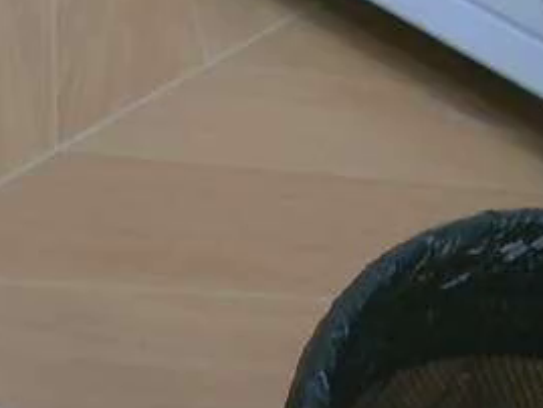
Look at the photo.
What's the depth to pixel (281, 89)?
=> Somewhere near 79.2 centimetres.
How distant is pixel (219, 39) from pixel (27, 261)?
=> Estimated: 37.1 centimetres.
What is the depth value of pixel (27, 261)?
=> Depth: 54.0 centimetres.
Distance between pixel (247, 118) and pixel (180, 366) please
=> It comes to 29.4 centimetres.
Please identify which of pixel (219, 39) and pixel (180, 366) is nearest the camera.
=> Pixel (180, 366) is in front.
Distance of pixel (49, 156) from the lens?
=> 62.6 centimetres, roughly.
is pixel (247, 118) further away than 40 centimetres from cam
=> yes
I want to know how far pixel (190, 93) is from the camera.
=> That's 74.4 centimetres.
